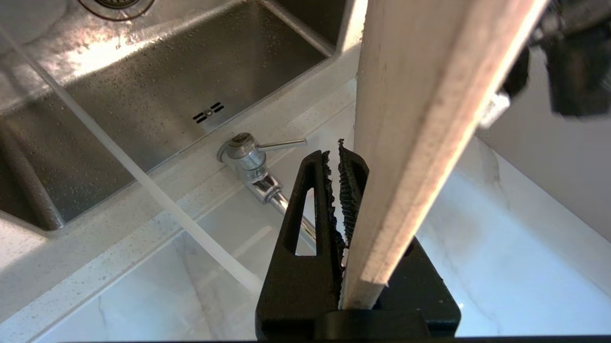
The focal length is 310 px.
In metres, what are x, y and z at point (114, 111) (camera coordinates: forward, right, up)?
(0.469, -0.292, 0.093)

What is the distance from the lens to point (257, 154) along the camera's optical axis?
520 mm

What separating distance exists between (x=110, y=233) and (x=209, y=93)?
26.1 centimetres

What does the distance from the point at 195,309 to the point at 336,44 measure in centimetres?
51.5

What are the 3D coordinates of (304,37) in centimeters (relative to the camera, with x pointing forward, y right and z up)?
(60.9, -0.3, 26.3)

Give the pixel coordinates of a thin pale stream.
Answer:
(153, 190)

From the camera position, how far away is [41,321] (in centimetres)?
41.0

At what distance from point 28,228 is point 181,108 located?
0.822ft

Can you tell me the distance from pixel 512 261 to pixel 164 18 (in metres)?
0.762

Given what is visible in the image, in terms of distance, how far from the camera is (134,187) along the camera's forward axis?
16.90 inches

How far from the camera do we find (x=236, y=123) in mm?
514

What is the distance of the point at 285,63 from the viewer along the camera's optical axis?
1.888 ft

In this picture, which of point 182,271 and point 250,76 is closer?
point 182,271

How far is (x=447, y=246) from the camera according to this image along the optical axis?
0.568 metres

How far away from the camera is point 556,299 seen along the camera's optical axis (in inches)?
21.92

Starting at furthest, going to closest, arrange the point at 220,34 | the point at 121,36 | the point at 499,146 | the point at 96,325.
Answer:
the point at 499,146 → the point at 220,34 → the point at 121,36 → the point at 96,325

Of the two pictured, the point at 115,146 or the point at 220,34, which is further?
the point at 220,34

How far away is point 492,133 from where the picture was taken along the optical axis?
2.213ft
